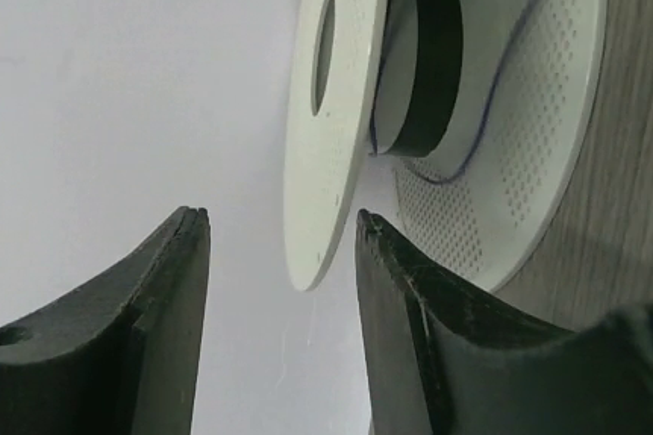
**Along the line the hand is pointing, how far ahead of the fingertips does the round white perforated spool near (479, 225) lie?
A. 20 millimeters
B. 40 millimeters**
B

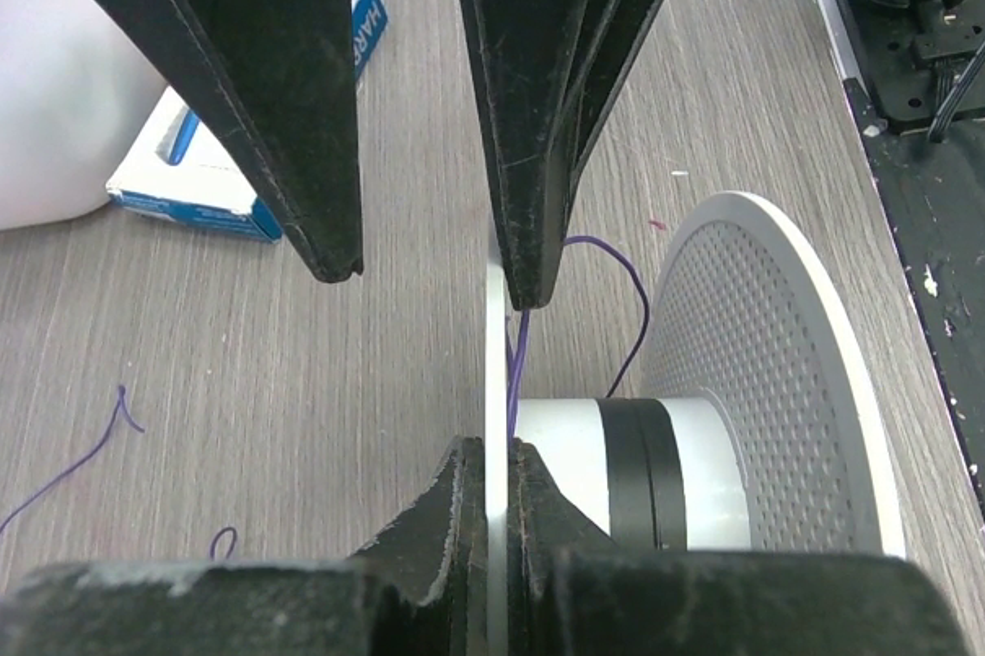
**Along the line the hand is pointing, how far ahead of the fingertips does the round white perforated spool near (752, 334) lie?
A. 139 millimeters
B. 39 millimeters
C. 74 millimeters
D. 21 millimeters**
D

